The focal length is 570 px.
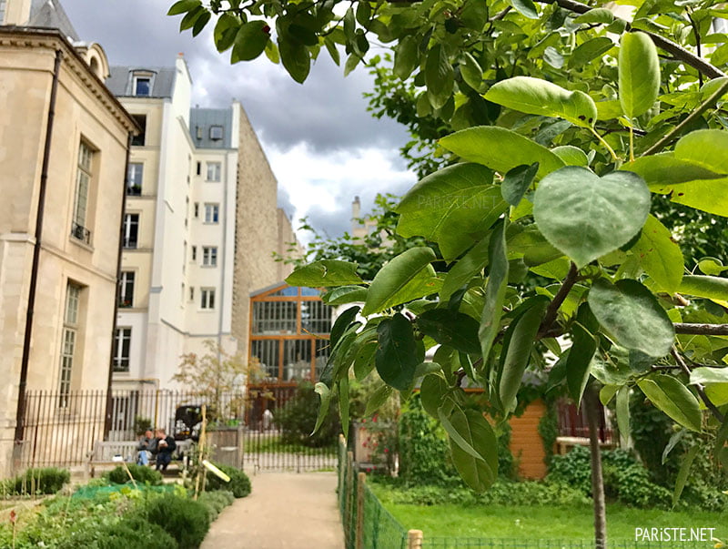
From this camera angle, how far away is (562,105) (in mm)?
573

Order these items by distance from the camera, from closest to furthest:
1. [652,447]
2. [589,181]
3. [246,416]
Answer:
[589,181]
[652,447]
[246,416]

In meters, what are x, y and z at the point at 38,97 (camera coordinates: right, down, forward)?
(-7.49, -4.07, 13.22)

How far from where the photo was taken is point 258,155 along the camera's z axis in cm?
3628

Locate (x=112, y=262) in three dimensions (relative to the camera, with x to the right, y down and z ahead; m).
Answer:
(-7.21, -0.34, 16.45)

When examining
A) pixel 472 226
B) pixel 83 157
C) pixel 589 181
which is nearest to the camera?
pixel 589 181

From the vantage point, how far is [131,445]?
1425cm

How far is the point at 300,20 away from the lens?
1.21 meters

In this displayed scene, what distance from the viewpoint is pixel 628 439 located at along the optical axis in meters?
0.80

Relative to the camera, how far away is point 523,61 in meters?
1.95

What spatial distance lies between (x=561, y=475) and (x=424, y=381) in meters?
11.4

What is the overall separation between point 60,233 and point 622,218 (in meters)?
15.4

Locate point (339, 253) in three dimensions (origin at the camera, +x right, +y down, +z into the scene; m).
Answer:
(-0.36, -0.31, 8.55)

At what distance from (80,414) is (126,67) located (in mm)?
18814

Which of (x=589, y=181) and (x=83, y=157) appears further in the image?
(x=83, y=157)

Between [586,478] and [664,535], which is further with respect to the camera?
[586,478]

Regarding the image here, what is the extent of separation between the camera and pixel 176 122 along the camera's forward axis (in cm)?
2653

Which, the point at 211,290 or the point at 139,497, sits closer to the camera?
the point at 139,497

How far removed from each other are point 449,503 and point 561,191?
35.4ft

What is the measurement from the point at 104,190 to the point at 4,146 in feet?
10.2

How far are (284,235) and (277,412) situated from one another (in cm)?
2681

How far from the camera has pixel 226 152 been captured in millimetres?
30734

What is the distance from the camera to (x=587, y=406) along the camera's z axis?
20.4 ft
